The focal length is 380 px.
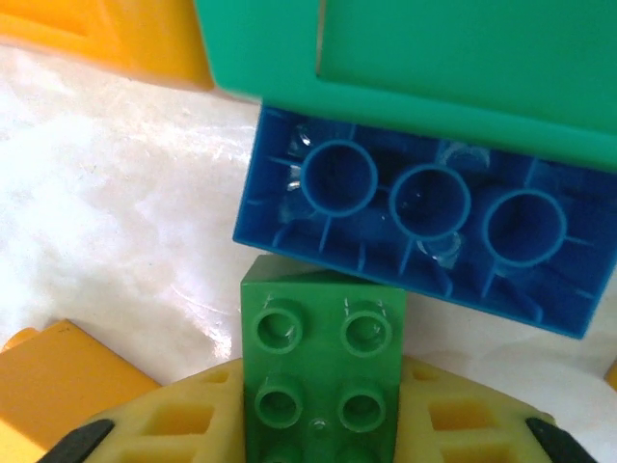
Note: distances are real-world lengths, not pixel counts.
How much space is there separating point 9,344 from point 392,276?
9.8 cm

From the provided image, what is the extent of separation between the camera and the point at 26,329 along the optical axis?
10.1 cm

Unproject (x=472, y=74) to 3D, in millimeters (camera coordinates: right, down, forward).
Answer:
(20, -19, 45)

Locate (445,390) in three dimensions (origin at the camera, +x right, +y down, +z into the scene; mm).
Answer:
(26, 30, 73)

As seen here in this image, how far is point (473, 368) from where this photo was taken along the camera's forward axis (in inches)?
3.63

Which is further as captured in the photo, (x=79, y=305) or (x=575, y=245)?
(x=79, y=305)

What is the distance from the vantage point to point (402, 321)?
0.233ft

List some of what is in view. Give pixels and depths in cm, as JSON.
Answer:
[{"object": "upturned blue lego", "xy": [424, 222], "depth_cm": 7.0}, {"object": "green bin", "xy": [434, 58], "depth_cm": 4.5}, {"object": "green lego", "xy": [323, 338], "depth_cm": 7.3}, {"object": "yellow-orange lego", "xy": [58, 376], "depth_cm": 9.1}]

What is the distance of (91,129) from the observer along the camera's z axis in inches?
3.69

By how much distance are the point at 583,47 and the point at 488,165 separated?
0.031m

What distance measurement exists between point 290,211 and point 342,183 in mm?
12

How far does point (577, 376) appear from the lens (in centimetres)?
8.9

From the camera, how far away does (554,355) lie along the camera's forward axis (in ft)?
0.291

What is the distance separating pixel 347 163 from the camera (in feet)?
0.244

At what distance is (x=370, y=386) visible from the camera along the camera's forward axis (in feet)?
0.235

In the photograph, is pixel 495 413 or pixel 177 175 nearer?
pixel 495 413

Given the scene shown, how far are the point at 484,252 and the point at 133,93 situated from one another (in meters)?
0.085
